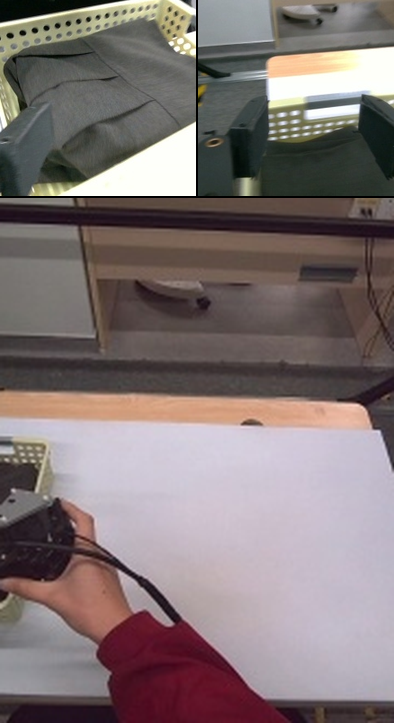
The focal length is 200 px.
lens-to-pixel (188, 106) distance: 0.20 m
spatial distance pixel (120, 86) to pixel (127, 191): 0.11 m
pixel (61, 25) / pixel (100, 83) distance: 0.12 m
less depth (pixel (127, 191) vs pixel (61, 25)): Pixel (127, 191)
